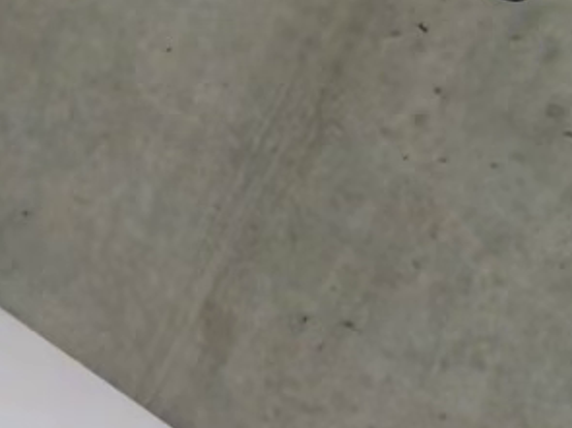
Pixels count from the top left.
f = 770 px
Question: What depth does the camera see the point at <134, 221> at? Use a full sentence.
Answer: Relative to the camera, the point at <134, 221> sits at a depth of 74.0cm.

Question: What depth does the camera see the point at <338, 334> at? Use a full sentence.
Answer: Relative to the camera, the point at <338, 334> sits at a depth of 68.2cm.

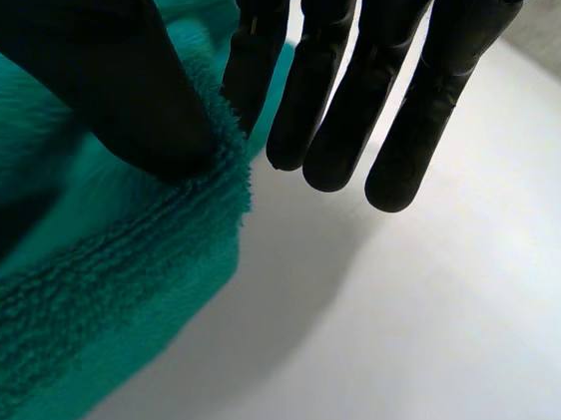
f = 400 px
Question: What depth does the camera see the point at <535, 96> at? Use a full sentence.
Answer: Relative to the camera, the point at <535, 96> sits at a depth of 44.8cm.

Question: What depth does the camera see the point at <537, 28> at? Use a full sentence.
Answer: Relative to the camera, the point at <537, 28> sits at a depth of 56.2cm.

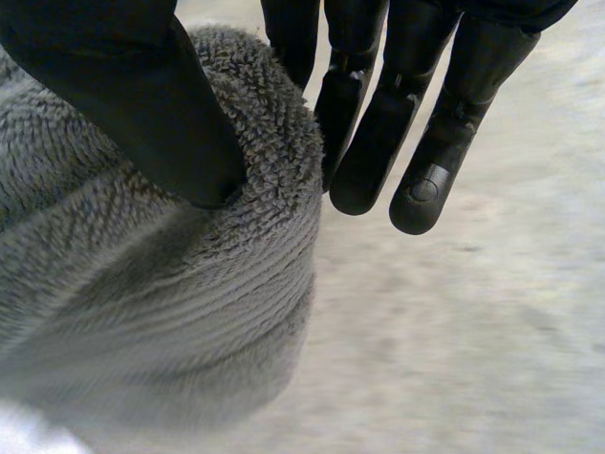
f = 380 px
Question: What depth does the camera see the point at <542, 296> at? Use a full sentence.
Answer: Relative to the camera, the point at <542, 296> sits at a depth of 47.6cm.

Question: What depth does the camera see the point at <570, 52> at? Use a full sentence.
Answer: Relative to the camera, the point at <570, 52> sits at a depth of 57.8cm.

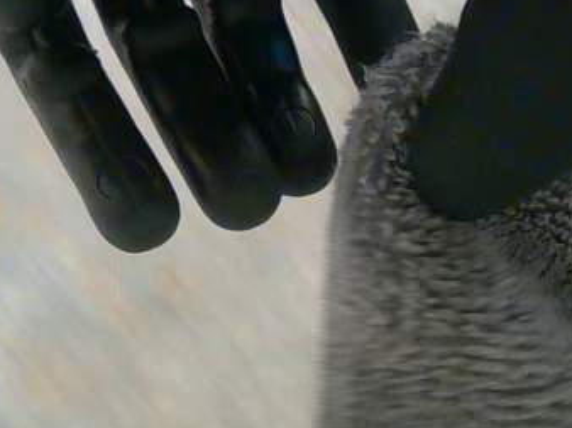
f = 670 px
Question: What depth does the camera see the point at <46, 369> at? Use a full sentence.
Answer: Relative to the camera, the point at <46, 369> sits at a depth of 59.9cm.

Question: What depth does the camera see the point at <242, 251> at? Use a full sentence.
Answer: Relative to the camera, the point at <242, 251> sits at a depth of 61.5cm.

